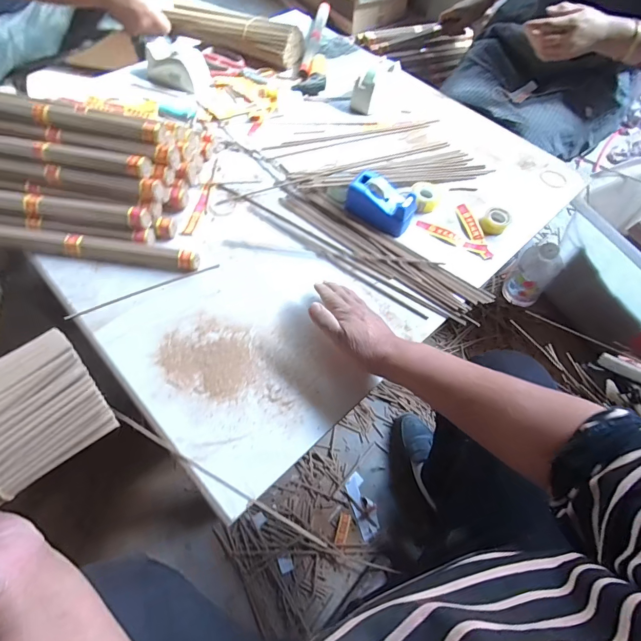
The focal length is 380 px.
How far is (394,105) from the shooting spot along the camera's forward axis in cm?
73.9

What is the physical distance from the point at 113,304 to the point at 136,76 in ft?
1.773

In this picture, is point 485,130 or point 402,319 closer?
point 402,319

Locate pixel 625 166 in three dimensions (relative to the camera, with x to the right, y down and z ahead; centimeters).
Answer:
(83.0, -41.9, 104.4)

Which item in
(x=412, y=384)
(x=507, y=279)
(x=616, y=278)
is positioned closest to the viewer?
(x=412, y=384)

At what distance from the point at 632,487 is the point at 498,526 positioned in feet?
0.722

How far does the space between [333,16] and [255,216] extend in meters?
1.646

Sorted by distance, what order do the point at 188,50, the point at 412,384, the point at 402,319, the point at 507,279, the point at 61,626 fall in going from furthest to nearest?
the point at 507,279 → the point at 188,50 → the point at 402,319 → the point at 412,384 → the point at 61,626

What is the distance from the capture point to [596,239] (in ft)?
2.700

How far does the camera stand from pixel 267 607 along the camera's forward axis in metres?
0.682

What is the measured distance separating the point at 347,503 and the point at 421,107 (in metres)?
0.798

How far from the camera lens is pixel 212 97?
726mm

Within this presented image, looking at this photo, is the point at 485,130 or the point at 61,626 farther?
the point at 485,130

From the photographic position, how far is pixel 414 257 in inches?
21.67

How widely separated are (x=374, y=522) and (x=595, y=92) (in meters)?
1.006

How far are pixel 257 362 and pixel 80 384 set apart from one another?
0.222m

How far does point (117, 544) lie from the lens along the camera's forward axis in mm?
707

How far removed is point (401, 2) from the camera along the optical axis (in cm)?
174.2

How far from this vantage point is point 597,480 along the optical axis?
0.818 ft

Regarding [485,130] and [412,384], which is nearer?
[412,384]

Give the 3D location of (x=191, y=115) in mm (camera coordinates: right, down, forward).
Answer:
(-232, -369, 691)

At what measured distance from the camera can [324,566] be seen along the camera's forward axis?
28.36 inches

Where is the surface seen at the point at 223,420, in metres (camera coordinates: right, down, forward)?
(-0.107, 0.110, 0.423)
